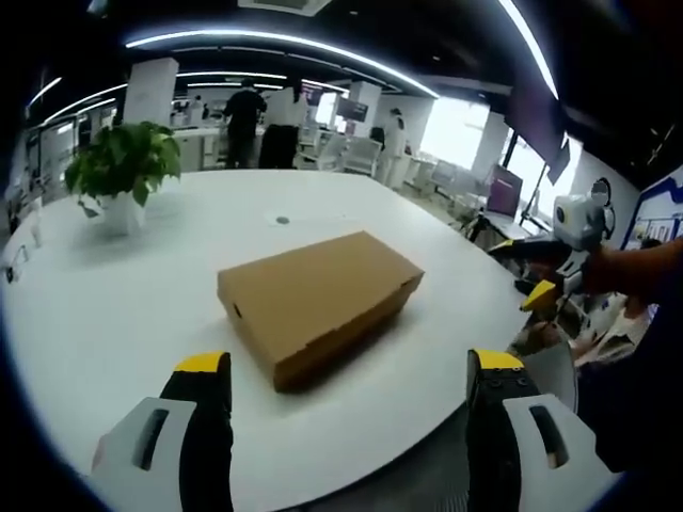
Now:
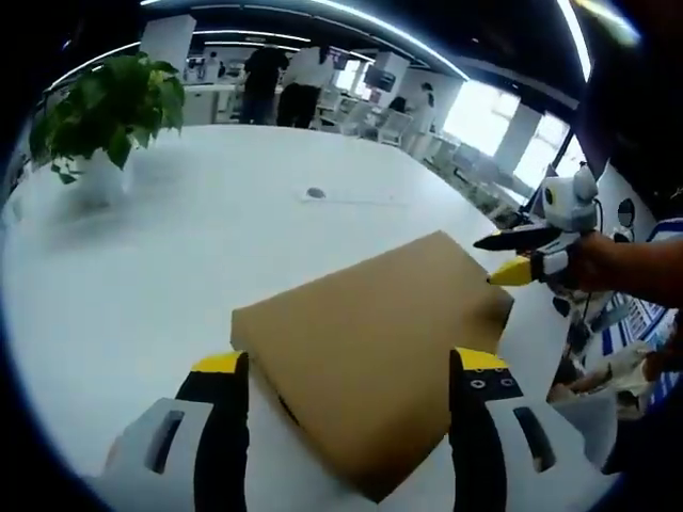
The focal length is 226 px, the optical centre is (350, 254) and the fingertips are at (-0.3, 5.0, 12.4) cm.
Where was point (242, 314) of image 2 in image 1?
[225, 274]
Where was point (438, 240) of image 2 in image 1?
[363, 237]
